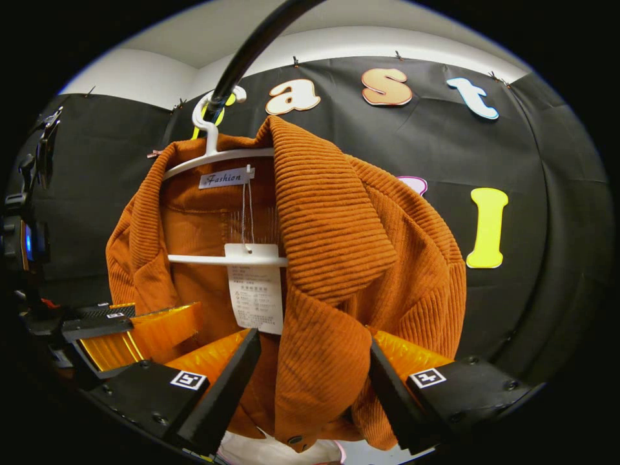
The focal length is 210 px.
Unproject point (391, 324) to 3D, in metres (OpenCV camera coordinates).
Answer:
(0.055, 0.070, 0.118)

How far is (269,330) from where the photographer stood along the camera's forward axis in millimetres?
159

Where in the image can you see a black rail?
(254, 45)

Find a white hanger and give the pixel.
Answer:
(216, 155)

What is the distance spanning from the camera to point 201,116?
150 mm

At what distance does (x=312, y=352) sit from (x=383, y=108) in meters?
0.80

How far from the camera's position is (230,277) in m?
0.16

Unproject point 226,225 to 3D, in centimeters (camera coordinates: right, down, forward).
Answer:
(-7.2, -0.7, 16.6)

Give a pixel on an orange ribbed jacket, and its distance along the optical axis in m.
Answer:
(338, 226), 0.103 m

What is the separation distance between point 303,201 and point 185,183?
0.438 feet

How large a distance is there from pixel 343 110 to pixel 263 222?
69.5cm

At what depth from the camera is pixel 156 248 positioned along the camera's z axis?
15.0 cm

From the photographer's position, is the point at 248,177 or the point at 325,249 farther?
the point at 248,177

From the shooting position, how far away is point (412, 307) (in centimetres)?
11.0

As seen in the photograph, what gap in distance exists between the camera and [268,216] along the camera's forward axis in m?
0.16

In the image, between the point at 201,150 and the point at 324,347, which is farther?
the point at 201,150

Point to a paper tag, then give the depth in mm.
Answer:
(254, 290), 159 mm

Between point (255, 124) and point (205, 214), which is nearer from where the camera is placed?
point (205, 214)

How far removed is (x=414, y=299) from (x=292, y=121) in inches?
30.63

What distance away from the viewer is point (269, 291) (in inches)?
6.17

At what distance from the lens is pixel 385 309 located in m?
0.12
